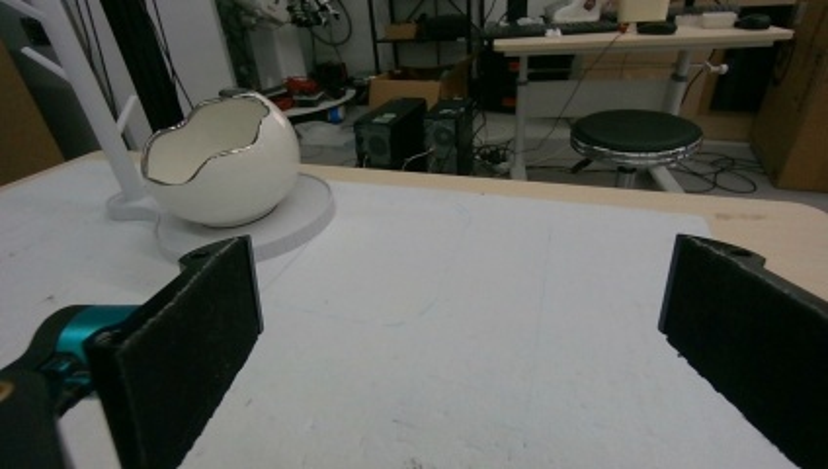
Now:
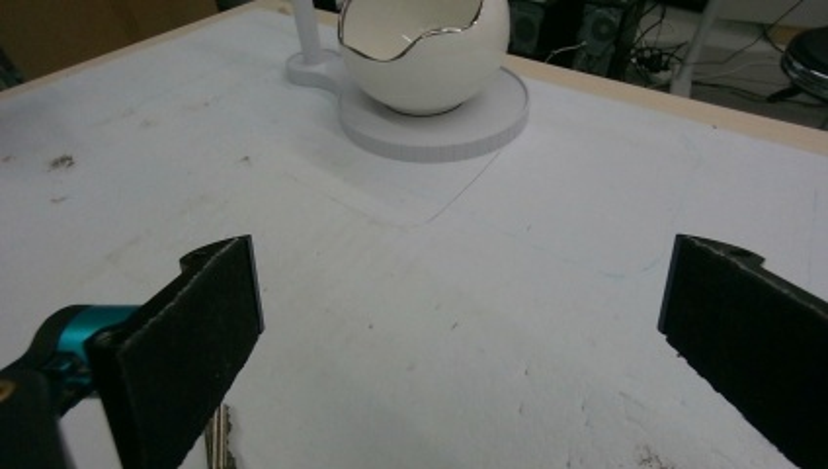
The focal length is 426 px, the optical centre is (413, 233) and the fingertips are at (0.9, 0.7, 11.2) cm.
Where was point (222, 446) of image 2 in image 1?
out of view
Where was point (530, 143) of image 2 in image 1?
[334, 233]
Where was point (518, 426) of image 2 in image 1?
out of view
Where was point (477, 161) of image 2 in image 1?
[286, 255]
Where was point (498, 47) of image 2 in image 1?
[290, 159]
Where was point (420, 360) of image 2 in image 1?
[212, 443]
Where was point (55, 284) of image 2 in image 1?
out of view
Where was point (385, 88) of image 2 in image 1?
[193, 208]
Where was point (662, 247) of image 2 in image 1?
[436, 293]
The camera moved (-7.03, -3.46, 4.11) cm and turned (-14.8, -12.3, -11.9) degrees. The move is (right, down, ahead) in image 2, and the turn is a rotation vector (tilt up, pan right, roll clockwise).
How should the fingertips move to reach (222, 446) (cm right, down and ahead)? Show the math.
In image 1: out of view, so can't triangulate
Depth ≈ 18.1 cm
Right of the camera = (x - centre x) × depth / focal length = (222 - 413) × 18.1 / 426 = -8.1 cm
Down from the camera = (y - centre y) × depth / focal length = (446 - 233) × 18.1 / 426 = 9.1 cm
Offset = (right, down, depth) - fingertips = (-8.1, 9.1, 18.1) - (0.9, 0.7, 11.2) = (-9.0, 8.4, 6.9) cm
Would the fingertips close on that exact spot? no
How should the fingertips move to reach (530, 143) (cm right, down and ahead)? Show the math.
In image 1: (334, 233)
Lens distortion: small
Without the rotation = (334, 233) rotated by (14.8, 12.3, 11.9) degrees = (438, 114)
Shift in x = 438 - 530 = -92 px
Pixels from centre = 438 - 413 = 25 px
Depth = (focal length × move right - pixels from centre × move ahead) / shift = (426 × (-7.03) - 25 × 4.11) / (-92) = (-2994.78 - 102.75) / (-92) = -3097.53 / (-92) = 33.7 cm
Right of the camera = (x - centre x) × depth / focal length = (530 - 413) × 33.7 / 426 = 9.3 cm
Down from the camera = (y - centre y) × depth / focal length = (143 - 233) × 33.7 / 426 = -7.1 cm
Offset = (right, down, depth) - fingertips = (9.3, -7.1, 33.7) - (0.9, 0.7, 11.2) = (8.4, -7.8, 22.5) cm
Would the fingertips close on that exact spot? no
